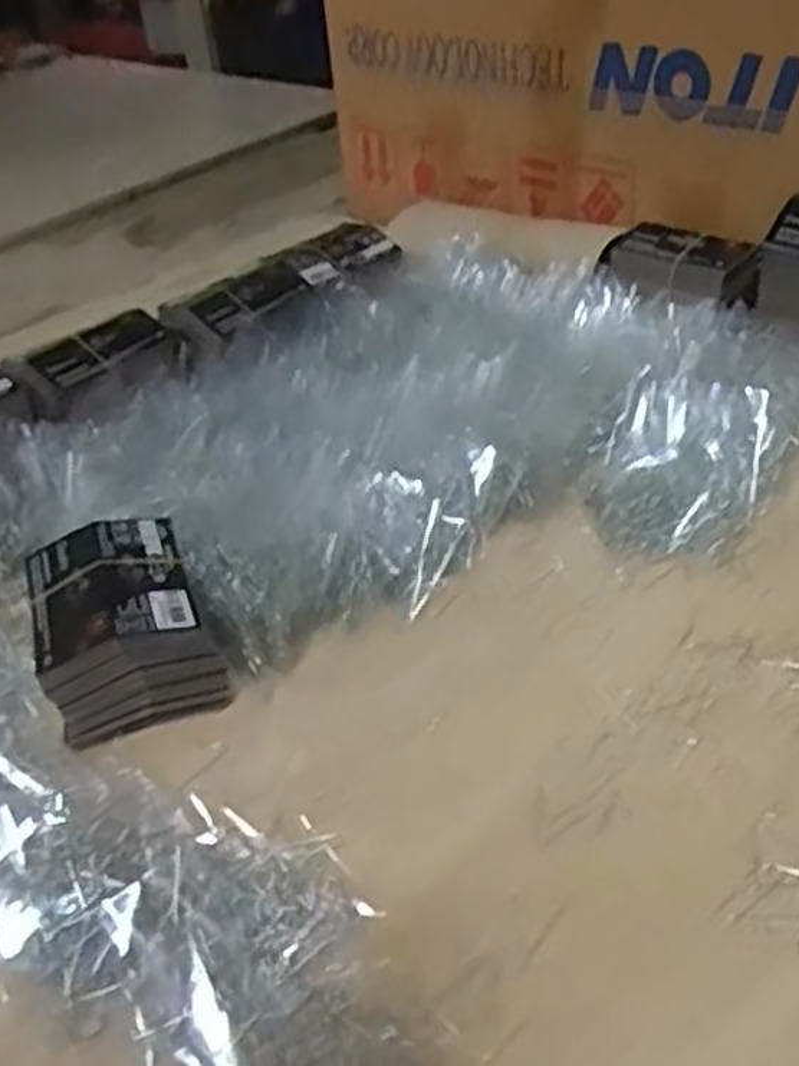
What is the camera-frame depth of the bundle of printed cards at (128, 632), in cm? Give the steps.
Edge pixels: (90, 522), (149, 727)
Actual span parallel to the image plane ≈ 11.0 cm
Apparent span = √((149 - 90)² + (727 - 522)²) = 213 px
Focal length ≈ 1000 px
Distance = focal length · actual span / apparent span = 1000 · 11.0 / 213 = 51.6 cm
